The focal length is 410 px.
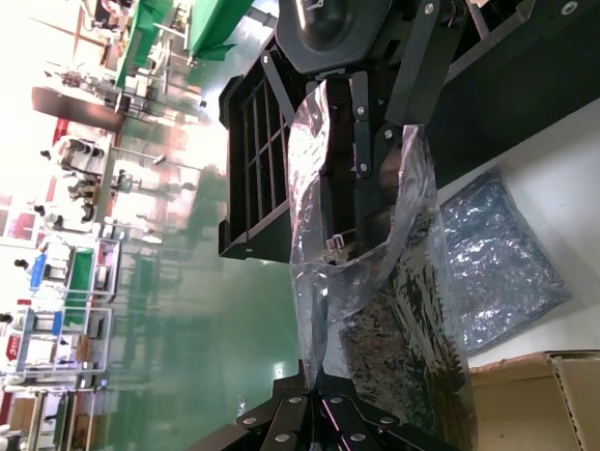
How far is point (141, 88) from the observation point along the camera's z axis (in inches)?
241.81

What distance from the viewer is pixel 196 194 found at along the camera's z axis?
14.269 ft

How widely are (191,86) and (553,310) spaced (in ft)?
17.578

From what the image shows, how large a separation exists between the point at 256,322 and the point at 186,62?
162.88 inches

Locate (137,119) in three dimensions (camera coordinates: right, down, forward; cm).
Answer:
(-283.6, -184.3, 701.6)

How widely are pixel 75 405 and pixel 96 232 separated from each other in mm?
2547

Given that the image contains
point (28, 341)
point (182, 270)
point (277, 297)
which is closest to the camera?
point (277, 297)

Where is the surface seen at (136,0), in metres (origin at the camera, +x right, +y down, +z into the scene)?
(-1.973, -2.711, 4.813)

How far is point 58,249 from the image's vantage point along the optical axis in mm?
6128

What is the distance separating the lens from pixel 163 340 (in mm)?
4409

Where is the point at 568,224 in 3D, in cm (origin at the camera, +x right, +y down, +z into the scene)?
(24.7, -0.1, 37.4)

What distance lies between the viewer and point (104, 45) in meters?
6.697

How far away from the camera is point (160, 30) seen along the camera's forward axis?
17.147ft

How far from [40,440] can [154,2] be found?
5904mm

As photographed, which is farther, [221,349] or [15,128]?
[15,128]

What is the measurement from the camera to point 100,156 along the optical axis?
4.410 m

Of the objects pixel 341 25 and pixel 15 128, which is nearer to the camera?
pixel 341 25

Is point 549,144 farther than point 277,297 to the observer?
No

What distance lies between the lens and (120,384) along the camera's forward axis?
551.5 centimetres

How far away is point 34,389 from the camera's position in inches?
218.75

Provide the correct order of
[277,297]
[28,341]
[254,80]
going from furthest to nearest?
[28,341], [277,297], [254,80]

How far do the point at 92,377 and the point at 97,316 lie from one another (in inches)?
34.83

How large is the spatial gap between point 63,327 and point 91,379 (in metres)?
0.876
